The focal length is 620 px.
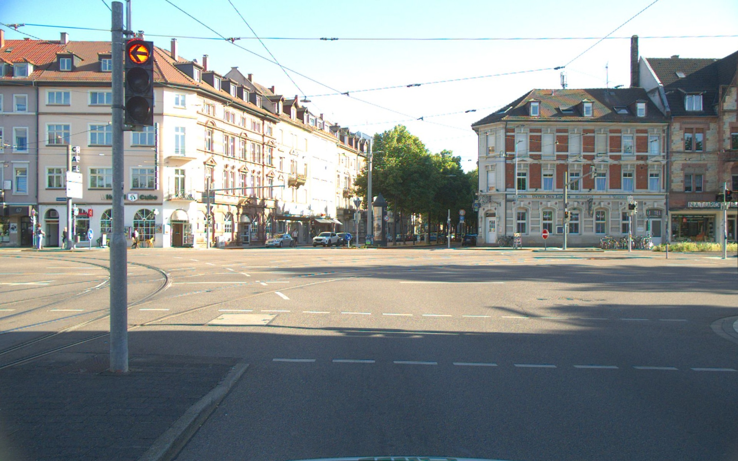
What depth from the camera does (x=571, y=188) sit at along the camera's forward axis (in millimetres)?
59883

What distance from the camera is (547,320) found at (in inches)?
407

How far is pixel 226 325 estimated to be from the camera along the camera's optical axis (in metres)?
8.97

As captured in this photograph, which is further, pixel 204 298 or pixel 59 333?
pixel 204 298

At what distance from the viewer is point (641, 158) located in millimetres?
58142

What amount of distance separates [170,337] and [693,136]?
60.7m

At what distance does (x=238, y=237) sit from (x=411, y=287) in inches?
2139

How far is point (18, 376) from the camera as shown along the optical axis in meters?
5.92

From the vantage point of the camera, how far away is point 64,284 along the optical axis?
15621 millimetres

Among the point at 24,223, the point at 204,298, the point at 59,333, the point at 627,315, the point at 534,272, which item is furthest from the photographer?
the point at 24,223

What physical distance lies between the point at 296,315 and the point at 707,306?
8.26 metres

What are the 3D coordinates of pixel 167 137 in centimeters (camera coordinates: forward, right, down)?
(5713, -1914, -786)

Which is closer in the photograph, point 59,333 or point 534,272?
point 59,333

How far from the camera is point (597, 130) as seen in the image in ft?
191

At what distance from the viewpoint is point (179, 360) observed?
6.75 m

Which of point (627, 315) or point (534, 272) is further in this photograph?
point (534, 272)

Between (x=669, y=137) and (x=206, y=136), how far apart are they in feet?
145

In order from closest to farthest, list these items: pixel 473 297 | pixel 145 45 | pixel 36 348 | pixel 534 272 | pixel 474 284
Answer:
1. pixel 145 45
2. pixel 36 348
3. pixel 473 297
4. pixel 474 284
5. pixel 534 272

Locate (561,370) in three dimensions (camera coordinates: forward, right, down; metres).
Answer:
(6.78, 2.04, 1.50)

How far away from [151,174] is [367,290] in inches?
1888

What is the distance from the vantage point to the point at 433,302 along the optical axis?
41.0 ft

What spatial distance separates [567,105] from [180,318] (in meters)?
55.6

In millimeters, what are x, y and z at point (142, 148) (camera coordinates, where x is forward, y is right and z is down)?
(57100, -21362, -6891)
